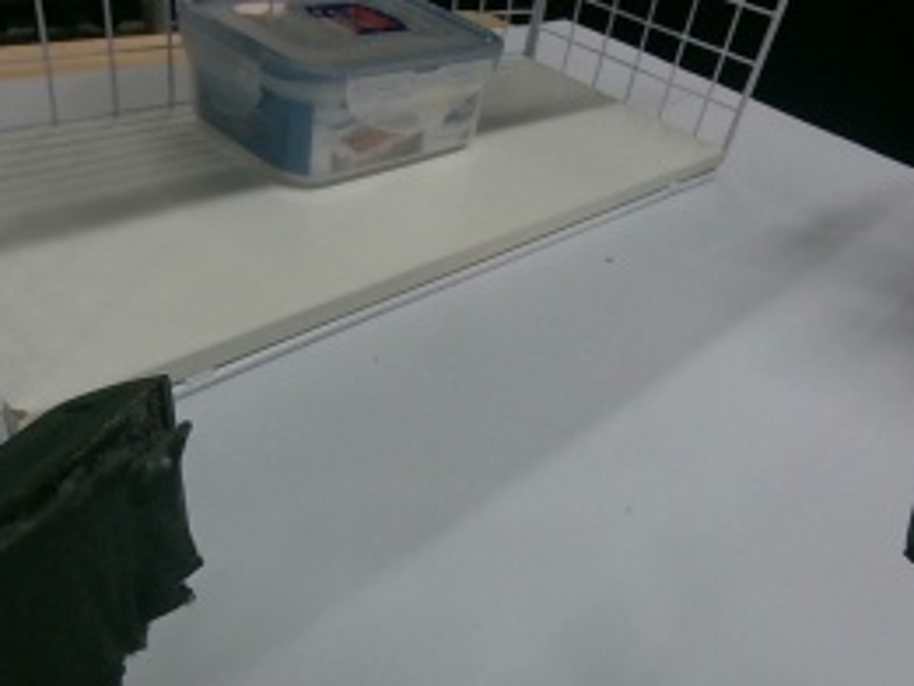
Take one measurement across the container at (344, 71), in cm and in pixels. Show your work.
Real size ≈ 12.7 cm
Edge pixels: (197, 91), (491, 75)
Size in pixels = sqrt((491 - 197)^2 + (91 - 75)^2) = 294 px
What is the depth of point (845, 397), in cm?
29.7
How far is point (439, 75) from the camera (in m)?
0.321
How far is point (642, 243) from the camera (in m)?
0.365
